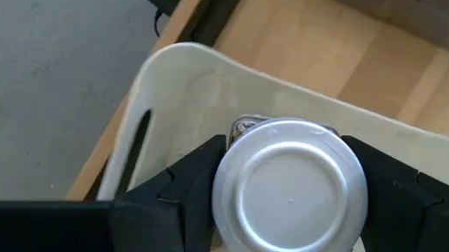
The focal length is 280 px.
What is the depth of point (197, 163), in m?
0.079
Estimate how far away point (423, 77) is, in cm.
21.0
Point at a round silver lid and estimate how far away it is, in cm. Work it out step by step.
Pixel: (290, 185)
Edge pixels: (213, 185), (366, 185)
Size in the image = 366 - 213 = 153 px
Physical size ≈ 4.4 cm
Distance from the camera = focal length · physical size / size in the image = 280 · 4.4 / 153 = 8.1 cm
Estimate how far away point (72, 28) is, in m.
1.046
